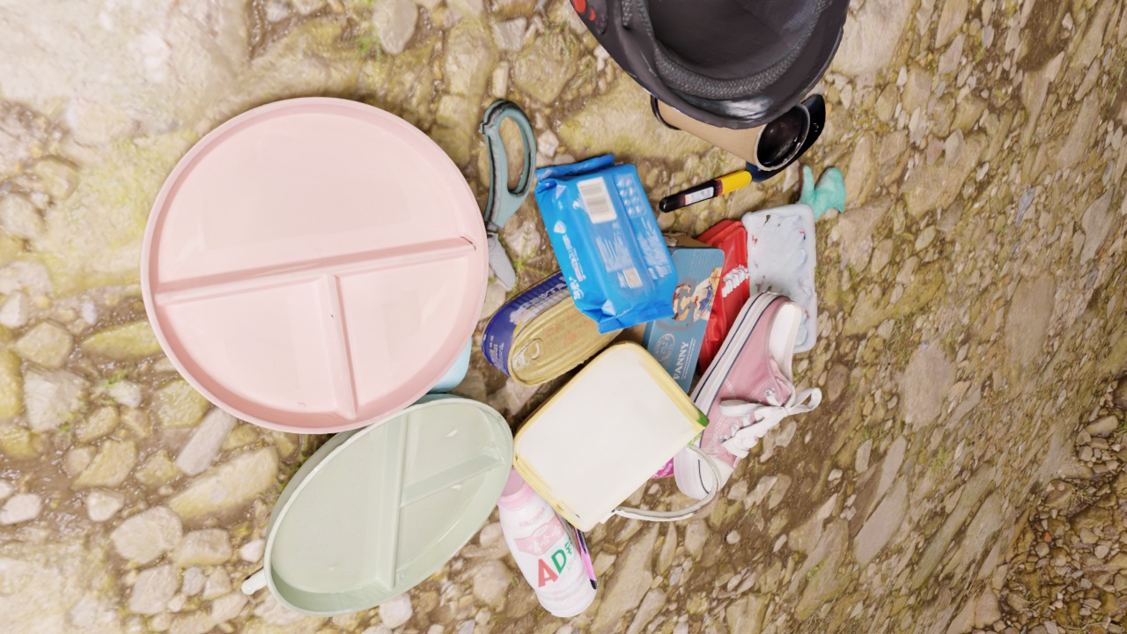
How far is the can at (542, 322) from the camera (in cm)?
74.0
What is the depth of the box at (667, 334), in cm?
82.5
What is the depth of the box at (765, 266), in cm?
91.6
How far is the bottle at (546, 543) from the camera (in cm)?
83.1
